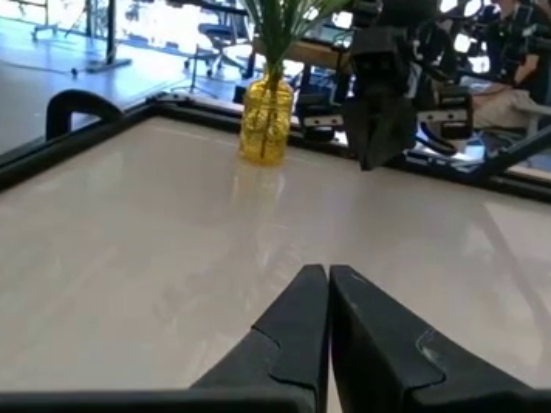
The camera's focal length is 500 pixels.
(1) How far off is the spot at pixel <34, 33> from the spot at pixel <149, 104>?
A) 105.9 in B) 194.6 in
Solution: B
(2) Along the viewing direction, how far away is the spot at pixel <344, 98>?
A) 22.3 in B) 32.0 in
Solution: A
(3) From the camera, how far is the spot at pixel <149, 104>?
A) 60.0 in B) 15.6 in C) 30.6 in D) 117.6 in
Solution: C
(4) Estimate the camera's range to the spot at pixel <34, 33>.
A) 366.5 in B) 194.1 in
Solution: B
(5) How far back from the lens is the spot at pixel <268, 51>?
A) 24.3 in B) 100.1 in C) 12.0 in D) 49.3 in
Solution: A
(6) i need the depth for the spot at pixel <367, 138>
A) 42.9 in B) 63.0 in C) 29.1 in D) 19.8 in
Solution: D
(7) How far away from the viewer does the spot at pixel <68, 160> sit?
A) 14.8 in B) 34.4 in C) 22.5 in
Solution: C
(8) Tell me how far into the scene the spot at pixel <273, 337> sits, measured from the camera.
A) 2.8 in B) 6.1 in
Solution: A
